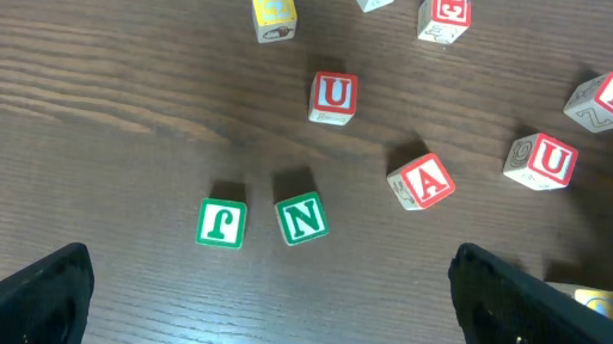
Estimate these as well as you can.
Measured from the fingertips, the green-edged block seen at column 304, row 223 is 165 mm away.
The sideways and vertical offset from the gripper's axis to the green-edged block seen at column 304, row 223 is 24 mm right and 96 mm down.
